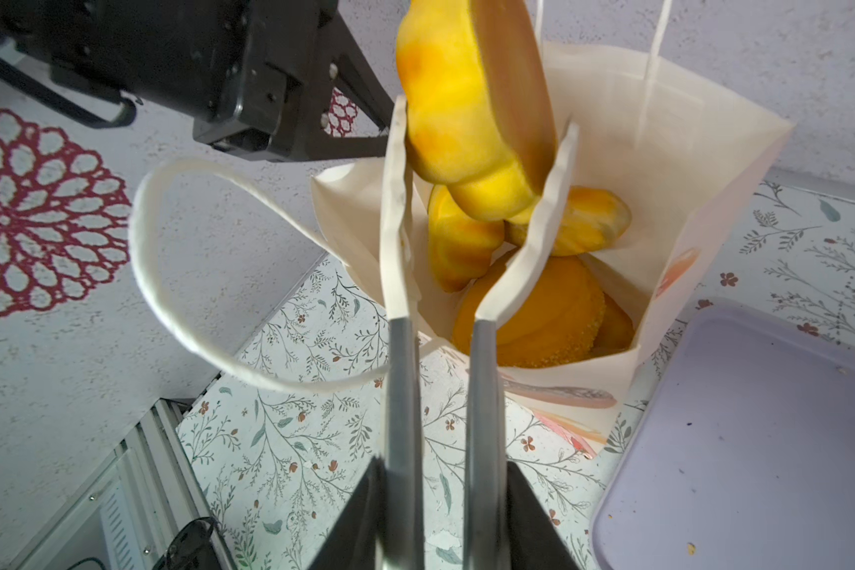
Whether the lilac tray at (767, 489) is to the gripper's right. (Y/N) Y
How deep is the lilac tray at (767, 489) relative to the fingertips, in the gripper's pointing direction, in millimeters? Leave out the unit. 112
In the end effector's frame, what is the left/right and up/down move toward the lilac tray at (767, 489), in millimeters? 268 right, then 173 down
